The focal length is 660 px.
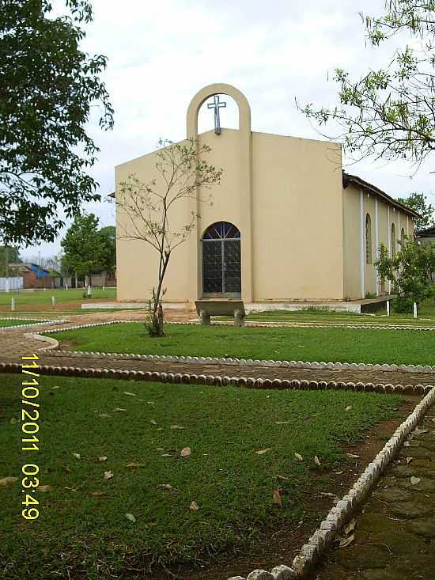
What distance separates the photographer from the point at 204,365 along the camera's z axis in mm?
9586

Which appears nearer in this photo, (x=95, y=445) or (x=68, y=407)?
(x=95, y=445)

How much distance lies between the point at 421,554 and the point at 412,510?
626mm

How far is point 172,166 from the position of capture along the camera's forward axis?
82.1 feet

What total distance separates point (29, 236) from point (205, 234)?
17.6m

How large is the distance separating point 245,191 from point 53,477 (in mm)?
19967

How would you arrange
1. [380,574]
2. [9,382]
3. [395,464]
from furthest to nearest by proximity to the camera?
[9,382] → [395,464] → [380,574]

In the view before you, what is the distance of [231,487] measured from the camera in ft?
14.0

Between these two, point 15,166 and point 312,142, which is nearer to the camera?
point 15,166

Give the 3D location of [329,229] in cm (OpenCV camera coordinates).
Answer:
(388, -208, 2275)

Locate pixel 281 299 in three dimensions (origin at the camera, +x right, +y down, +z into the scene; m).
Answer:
(2.26, 0.34, 23.34)

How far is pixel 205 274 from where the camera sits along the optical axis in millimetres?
24734

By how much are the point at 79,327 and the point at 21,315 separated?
743 cm

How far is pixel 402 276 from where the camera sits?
2106 cm

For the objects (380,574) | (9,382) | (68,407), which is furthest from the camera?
(9,382)

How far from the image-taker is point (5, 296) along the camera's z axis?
4528cm

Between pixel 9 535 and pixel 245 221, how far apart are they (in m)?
20.6

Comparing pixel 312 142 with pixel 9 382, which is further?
pixel 312 142

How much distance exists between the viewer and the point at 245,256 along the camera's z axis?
23656 mm

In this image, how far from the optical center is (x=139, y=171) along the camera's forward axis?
2559cm

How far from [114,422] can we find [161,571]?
8.98 ft

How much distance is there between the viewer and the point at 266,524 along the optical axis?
12.6 ft

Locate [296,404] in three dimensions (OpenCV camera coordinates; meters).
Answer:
(0.82, 1.18, 6.75)
